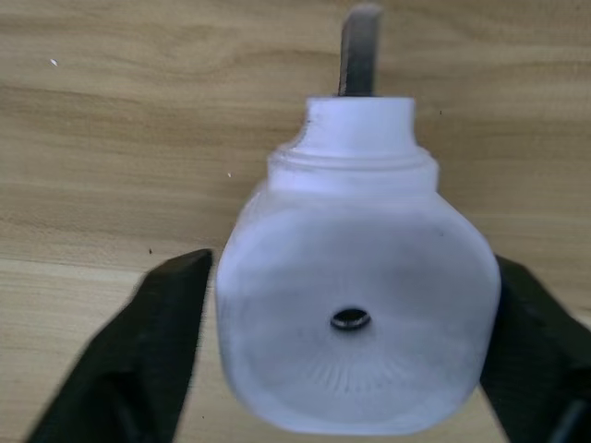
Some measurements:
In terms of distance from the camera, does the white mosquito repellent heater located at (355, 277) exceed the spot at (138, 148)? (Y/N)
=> N
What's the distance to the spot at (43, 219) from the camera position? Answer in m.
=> That's 0.113 metres.
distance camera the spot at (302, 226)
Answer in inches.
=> It's 2.7 inches away.
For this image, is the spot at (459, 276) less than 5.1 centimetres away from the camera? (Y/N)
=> N
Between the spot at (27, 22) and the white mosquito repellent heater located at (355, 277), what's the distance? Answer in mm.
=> About 111 millimetres, straight-line.
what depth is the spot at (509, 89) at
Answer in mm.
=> I'd say 95 millimetres.
